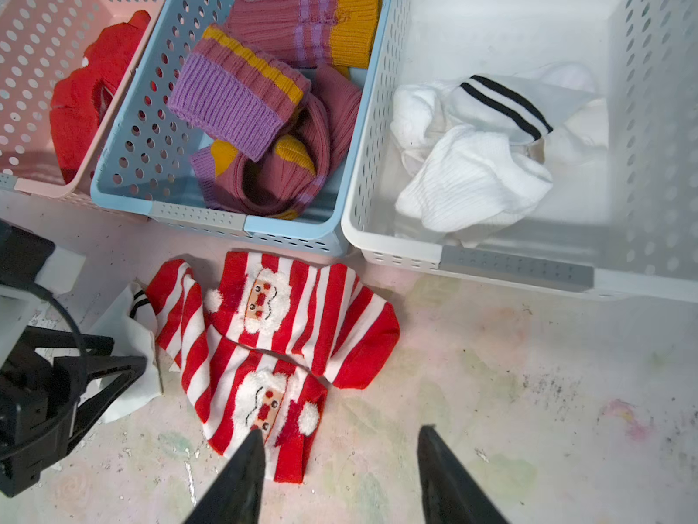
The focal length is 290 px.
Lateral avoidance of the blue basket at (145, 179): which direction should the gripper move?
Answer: Right
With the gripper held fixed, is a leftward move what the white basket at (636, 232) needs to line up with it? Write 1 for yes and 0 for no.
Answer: 1
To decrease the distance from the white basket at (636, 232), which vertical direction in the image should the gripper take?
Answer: Up
